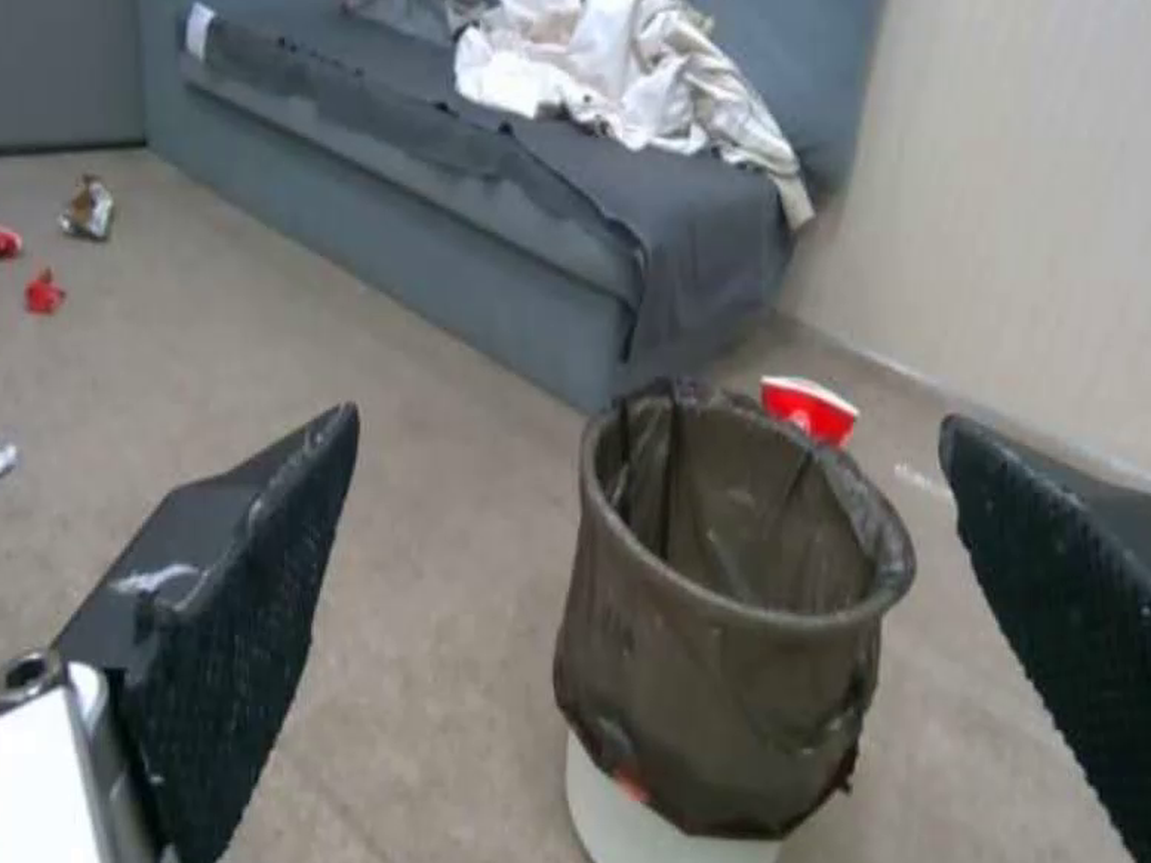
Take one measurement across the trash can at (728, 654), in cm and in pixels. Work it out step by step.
True size ≈ 23.7 cm
Edges: (561, 633), (875, 673)
Apparent size = √((875 − 561)² + (673 − 633)²) = 317 px
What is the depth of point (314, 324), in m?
1.256
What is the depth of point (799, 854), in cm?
64.0
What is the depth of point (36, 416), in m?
0.906
